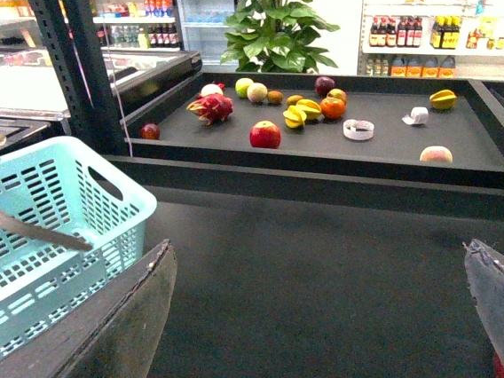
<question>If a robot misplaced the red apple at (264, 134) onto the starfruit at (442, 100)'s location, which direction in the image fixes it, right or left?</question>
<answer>Left.</answer>
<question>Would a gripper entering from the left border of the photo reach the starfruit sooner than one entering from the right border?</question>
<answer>No.</answer>
